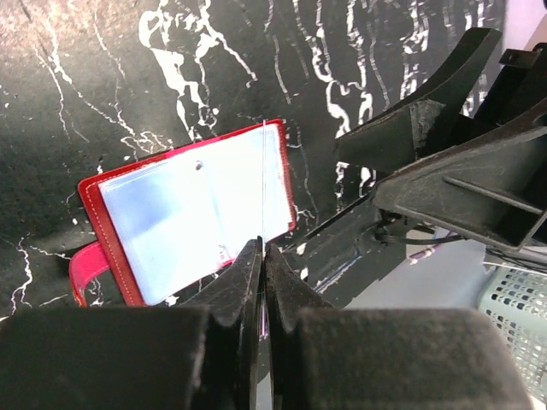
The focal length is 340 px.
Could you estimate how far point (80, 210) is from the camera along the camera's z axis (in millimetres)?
206

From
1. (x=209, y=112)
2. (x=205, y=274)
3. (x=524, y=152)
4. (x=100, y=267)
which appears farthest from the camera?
(x=205, y=274)

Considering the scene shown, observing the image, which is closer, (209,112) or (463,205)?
(463,205)

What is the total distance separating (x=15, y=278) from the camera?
0.19 metres

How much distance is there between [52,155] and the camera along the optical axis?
0.626 ft

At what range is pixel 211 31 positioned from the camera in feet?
0.75

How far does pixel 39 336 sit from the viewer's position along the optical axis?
0.03m

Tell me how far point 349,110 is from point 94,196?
24.4 centimetres

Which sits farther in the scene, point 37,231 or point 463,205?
point 37,231

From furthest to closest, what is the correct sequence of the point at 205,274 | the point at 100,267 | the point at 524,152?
1. the point at 205,274
2. the point at 100,267
3. the point at 524,152

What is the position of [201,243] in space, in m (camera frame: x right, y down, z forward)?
(-0.051, 0.027, 0.256)

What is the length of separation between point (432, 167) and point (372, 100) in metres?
0.21

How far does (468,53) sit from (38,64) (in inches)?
9.95

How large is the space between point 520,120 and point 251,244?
0.446 feet

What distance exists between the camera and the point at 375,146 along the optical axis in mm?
225

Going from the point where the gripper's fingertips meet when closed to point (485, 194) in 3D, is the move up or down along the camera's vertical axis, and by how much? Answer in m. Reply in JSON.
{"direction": "up", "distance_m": 0.025}

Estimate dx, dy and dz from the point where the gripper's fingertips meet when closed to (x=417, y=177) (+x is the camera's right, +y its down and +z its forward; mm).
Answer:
(74, -33, 10)

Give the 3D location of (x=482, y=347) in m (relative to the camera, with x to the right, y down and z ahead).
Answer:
(0.020, 0.013, 0.031)

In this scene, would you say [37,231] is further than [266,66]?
No

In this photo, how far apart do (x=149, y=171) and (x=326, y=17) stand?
20.2 cm

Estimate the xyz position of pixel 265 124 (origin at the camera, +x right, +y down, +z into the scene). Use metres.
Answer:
(-0.002, -0.068, 0.273)

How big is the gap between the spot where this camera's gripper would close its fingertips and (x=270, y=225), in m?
0.15

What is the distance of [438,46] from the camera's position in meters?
0.40

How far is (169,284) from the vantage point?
0.25 meters

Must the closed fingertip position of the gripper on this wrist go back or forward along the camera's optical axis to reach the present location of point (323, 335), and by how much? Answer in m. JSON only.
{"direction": "back", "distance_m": 0.117}

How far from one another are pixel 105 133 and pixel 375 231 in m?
0.32

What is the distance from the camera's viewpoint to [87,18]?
18.5 cm
